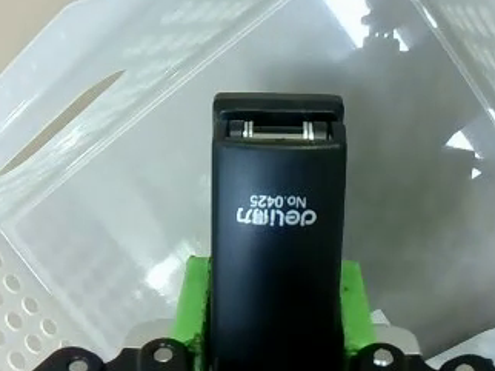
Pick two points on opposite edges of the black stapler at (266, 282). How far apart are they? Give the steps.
Physical span ~ 2.5 cm
Endpoints: (211, 281), (338, 284)
Span in pixels = sqrt((338 - 211)**2 + (284 - 281)**2) = 127 px
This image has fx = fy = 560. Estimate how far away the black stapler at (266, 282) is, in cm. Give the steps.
Distance = focal length * physical span / span in pixels = 560 * 2.5 / 127 = 11.0 cm
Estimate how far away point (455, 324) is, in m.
0.176
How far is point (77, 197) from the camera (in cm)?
22.0
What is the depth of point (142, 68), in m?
0.192
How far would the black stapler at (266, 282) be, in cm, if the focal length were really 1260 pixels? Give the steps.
Distance = focal length * physical span / span in pixels = 1260 * 2.5 / 127 = 24.8 cm
